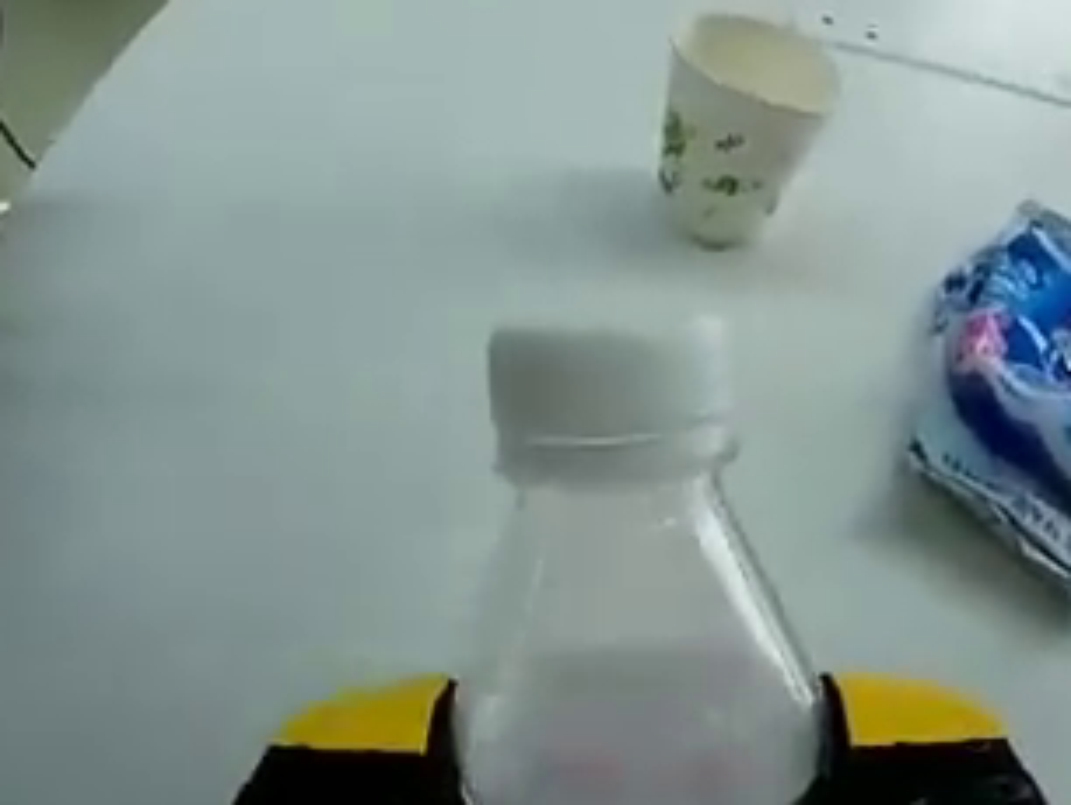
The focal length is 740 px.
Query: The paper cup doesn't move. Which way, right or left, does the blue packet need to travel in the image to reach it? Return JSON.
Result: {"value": "left"}
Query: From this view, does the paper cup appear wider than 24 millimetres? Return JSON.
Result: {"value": true}
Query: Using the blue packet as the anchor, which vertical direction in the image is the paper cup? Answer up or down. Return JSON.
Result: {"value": "up"}
